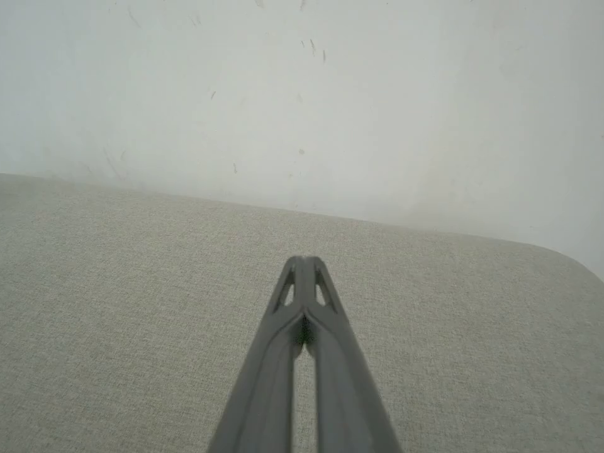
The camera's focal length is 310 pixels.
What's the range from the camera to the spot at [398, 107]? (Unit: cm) Depth: 48.0 centimetres.
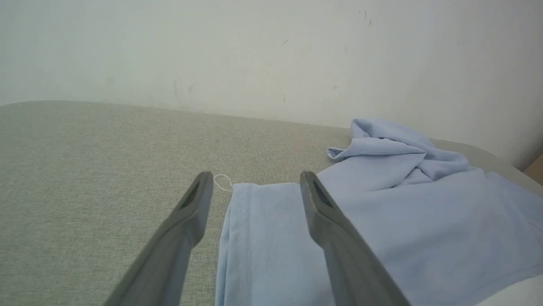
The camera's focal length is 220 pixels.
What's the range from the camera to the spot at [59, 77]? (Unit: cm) Depth: 46.4 centimetres.
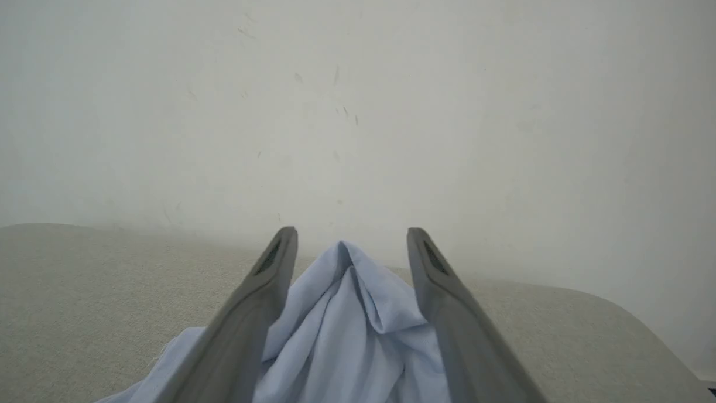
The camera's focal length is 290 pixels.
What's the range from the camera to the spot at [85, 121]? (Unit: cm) Depth: 56.2 centimetres.
